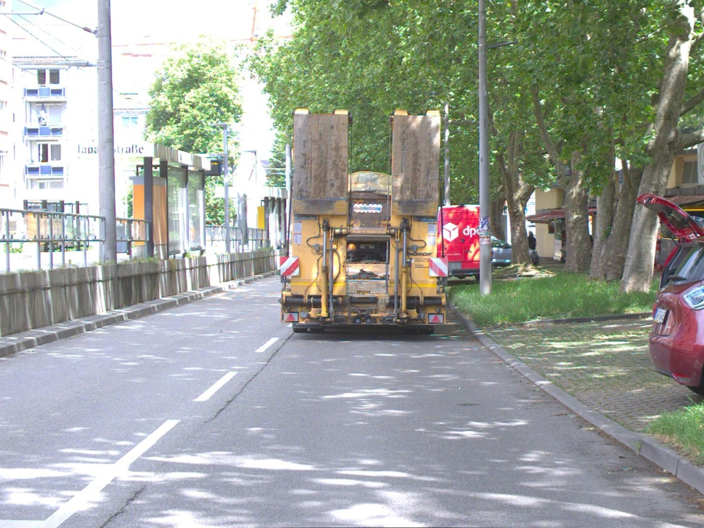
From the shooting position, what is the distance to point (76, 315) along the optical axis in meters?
24.2

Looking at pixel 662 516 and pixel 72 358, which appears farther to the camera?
pixel 72 358

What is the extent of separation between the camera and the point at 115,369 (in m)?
17.6

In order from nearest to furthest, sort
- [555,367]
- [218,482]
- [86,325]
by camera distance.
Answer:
[218,482], [555,367], [86,325]

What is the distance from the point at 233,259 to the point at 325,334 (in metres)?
21.7

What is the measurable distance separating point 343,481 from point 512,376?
747 cm

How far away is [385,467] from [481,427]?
237 cm

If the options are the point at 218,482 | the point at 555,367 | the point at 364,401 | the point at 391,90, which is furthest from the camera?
the point at 391,90

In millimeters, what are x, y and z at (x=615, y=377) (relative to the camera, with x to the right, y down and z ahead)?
(2875, 1226, 16381)

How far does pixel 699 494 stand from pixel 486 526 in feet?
5.89

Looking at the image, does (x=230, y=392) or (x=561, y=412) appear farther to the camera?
(x=230, y=392)

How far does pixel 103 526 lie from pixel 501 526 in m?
2.18

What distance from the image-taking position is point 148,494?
9179 mm

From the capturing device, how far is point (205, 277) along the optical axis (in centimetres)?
3957

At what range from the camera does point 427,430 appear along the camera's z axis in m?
12.4

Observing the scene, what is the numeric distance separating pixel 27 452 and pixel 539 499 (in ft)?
13.0

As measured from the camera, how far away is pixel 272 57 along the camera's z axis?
59151 mm

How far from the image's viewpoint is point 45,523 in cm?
831

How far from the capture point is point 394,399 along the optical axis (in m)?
14.8

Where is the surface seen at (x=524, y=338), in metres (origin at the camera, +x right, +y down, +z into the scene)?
(2.65, 1.14, 23.13)

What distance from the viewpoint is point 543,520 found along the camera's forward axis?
8.57 meters

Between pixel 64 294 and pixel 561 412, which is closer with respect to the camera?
pixel 561 412

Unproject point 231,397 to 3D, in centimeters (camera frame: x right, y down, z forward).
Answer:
(-119, 130, 1481)
